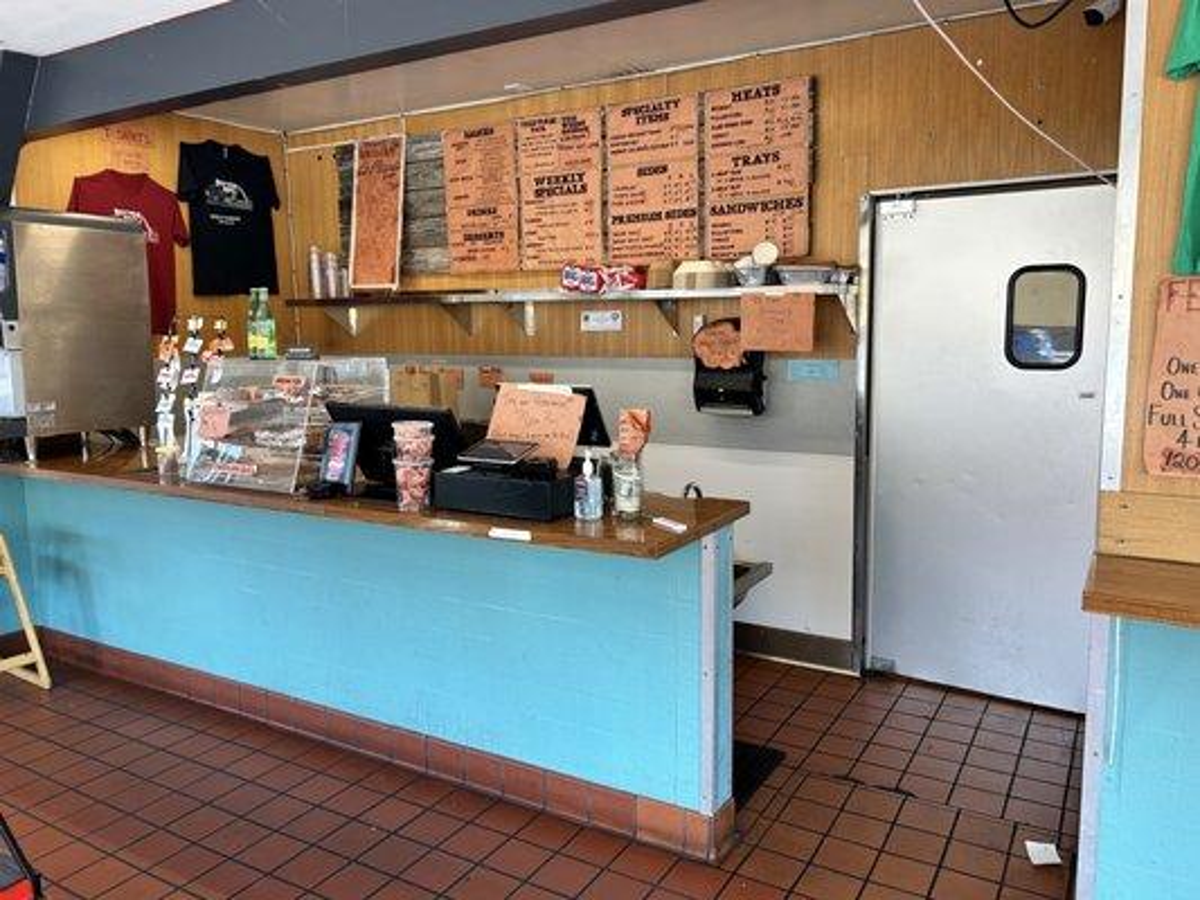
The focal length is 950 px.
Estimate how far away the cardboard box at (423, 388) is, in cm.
481.6
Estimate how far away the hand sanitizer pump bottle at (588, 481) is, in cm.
257.2
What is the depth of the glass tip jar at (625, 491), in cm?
259.2
